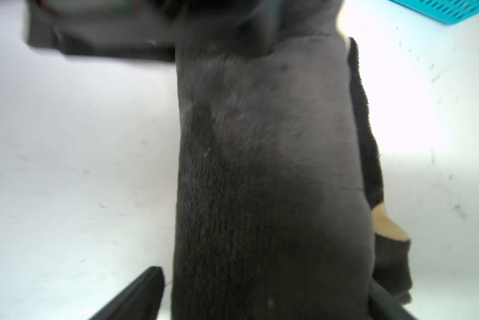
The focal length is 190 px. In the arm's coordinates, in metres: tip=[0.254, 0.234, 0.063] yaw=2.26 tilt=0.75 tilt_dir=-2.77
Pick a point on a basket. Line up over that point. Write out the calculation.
Basket: pixel (449, 8)
Spot straight below the gripper: (230, 255)
Gap right in the picture ~ 0.295 m
Gap up in the picture ~ 0.292 m
Picture right, in the arm's axes = (cos(yaw), sin(yaw)) = (cos(2.26), sin(2.26)) = (-0.636, 0.772)
Picture up, in the arm's axes = (-sin(yaw), cos(yaw)) = (-0.772, -0.636)
Move = gap right * picture right + gap up * picture up = 0.295 * (-0.636, 0.772) + 0.292 * (-0.772, -0.636) = (-0.413, 0.042) m
New position = tip + move = (0.254, 0.234) + (-0.413, 0.042) = (-0.159, 0.276) m
Distance to move = sqrt((-0.413)**2 + 0.042**2) = 0.415 m
Lined up before the move (within 0.02 m)? 0.415 >= 0.02, so no
